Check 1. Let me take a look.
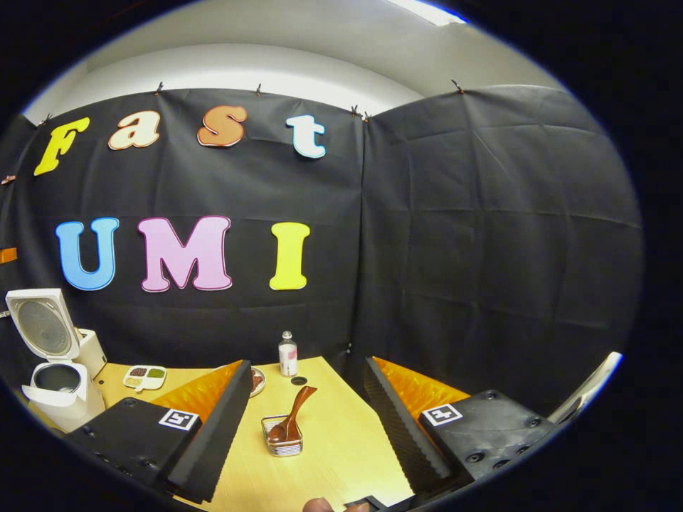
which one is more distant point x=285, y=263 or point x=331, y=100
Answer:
point x=331, y=100
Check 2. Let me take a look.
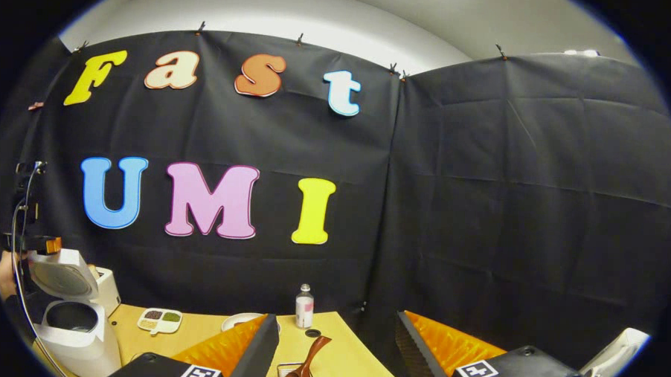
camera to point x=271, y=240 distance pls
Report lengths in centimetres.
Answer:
90.3
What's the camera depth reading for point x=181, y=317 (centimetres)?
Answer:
58.5
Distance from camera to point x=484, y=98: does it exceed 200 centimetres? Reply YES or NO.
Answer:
NO
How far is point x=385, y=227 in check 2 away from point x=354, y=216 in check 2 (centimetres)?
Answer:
16.5
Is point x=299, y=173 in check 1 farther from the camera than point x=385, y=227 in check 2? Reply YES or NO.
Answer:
NO
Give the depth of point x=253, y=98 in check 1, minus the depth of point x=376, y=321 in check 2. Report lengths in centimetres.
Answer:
-19.7
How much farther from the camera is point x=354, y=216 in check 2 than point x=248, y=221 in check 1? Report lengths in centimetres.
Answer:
25.5
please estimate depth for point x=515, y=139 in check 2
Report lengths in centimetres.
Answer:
65.8
